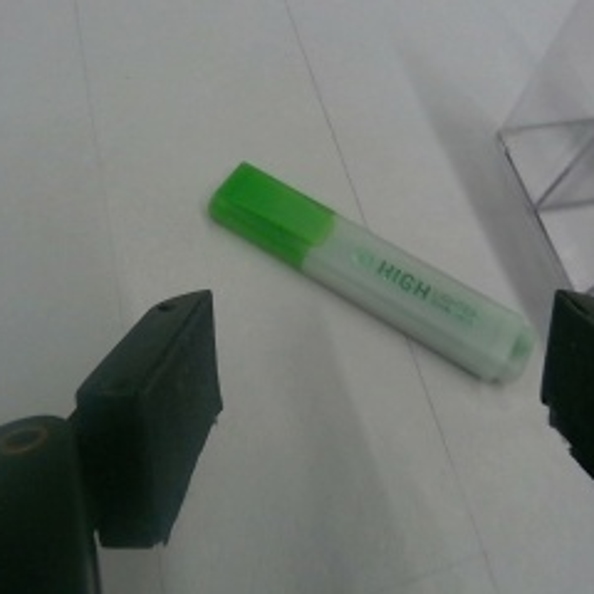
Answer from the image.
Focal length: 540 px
Length of the green highlighter near (372,275)?
Answer:
12.0 centimetres
What width must the gripper clear to close on the green highlighter near (372,275)?
Answer:
2.3 centimetres
Depth reading at the green highlighter near (372,275)?
Answer:
18.2 centimetres
